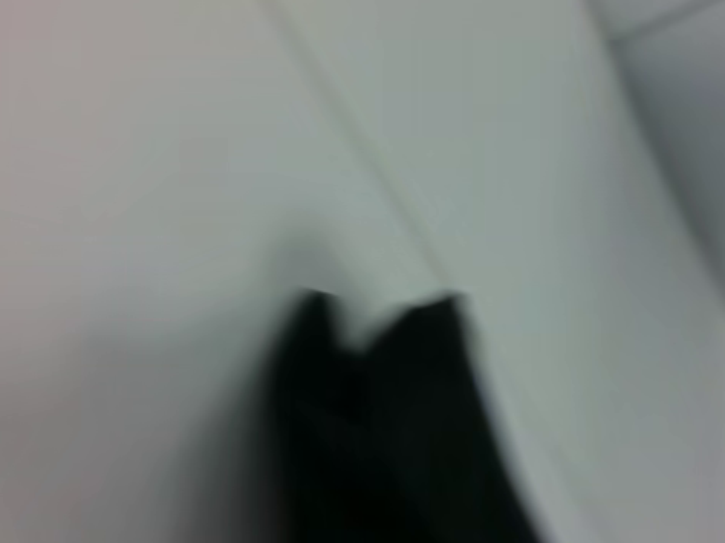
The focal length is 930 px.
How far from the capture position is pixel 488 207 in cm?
52.8

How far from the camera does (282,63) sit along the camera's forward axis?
383 mm

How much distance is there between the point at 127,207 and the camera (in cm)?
27.3

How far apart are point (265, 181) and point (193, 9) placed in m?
0.065

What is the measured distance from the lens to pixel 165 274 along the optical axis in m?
0.277

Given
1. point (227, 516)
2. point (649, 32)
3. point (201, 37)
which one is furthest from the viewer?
point (649, 32)

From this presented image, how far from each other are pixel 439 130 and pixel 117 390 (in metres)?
0.299

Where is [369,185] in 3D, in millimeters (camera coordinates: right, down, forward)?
(3, -38, 417)

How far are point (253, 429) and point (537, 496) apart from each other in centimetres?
21.4

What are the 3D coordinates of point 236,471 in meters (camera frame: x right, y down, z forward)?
(-0.037, 0.059, 0.272)

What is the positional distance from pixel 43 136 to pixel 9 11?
3.7cm

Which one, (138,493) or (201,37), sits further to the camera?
(201,37)

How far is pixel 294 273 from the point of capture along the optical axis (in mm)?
341

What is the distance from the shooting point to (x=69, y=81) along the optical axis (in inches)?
10.59

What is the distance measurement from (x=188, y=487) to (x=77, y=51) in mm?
130

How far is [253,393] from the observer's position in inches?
11.46

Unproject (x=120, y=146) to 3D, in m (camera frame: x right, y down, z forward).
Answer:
(-0.071, -0.037, 0.278)

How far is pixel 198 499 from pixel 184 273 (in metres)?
0.070

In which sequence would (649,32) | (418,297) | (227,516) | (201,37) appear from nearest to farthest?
1. (227,516)
2. (201,37)
3. (418,297)
4. (649,32)

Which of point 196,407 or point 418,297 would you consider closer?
point 196,407

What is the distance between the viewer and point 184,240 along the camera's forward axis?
0.290 metres

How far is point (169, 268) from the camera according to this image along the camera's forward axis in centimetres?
28.0

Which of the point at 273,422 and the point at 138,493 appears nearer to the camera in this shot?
the point at 138,493
